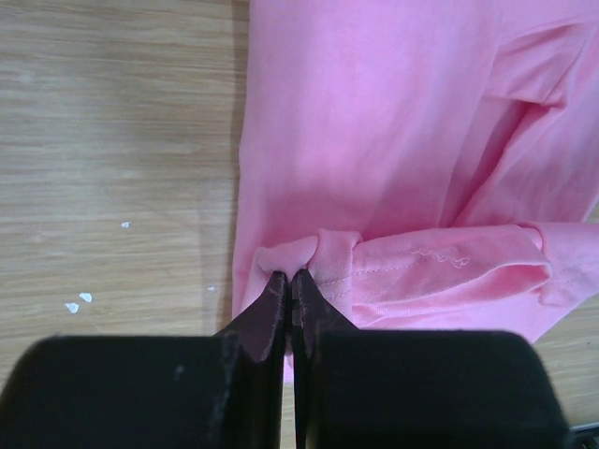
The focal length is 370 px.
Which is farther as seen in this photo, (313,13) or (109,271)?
(109,271)

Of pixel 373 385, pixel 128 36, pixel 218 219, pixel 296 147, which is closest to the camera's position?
pixel 373 385

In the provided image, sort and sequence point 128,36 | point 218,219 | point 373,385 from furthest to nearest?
1. point 218,219
2. point 128,36
3. point 373,385

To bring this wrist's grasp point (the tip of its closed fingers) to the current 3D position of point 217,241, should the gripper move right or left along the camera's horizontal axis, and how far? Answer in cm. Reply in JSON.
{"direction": "left", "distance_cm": 4.0}

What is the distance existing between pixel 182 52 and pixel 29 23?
0.169 ft

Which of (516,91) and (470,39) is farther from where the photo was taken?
(516,91)

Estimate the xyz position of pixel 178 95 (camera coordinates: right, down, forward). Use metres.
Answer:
(-0.051, -0.054, 0.152)

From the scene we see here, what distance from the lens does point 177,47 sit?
0.468 ft

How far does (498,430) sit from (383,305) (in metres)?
0.15

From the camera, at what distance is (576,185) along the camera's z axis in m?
0.22

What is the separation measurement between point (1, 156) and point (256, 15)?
119 millimetres

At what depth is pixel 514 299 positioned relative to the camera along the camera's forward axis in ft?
0.65

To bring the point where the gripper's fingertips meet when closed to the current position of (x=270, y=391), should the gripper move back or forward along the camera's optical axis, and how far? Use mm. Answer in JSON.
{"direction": "back", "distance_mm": 98}

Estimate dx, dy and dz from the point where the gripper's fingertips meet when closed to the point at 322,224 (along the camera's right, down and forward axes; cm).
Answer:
(1.5, -2.0, 4.0)

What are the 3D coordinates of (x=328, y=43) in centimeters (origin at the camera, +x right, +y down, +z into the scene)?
(1.1, -7.3, 14.7)

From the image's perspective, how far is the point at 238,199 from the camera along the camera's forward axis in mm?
184

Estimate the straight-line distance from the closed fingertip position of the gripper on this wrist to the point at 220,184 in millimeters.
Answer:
59

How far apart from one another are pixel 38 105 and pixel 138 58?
0.04 metres

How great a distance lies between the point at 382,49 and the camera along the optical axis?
149 millimetres

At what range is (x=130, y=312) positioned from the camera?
0.679ft

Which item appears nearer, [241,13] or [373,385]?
[373,385]

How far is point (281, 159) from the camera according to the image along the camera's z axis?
0.17m

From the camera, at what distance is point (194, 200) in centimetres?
17.9

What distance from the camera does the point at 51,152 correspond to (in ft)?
0.50

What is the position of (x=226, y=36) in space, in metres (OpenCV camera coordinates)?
(-0.029, -0.075, 0.144)

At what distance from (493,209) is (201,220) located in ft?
0.53

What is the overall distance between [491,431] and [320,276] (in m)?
0.12
